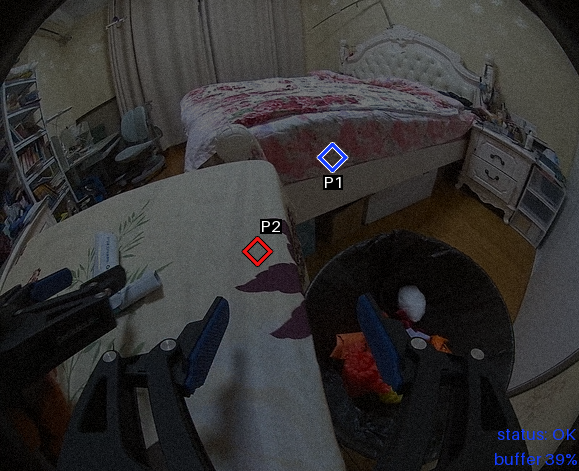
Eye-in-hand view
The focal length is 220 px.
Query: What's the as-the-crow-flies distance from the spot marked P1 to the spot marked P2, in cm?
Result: 59.2 cm
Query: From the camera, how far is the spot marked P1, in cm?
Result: 67.5 cm
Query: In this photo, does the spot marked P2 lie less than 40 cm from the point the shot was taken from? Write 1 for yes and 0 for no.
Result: 1
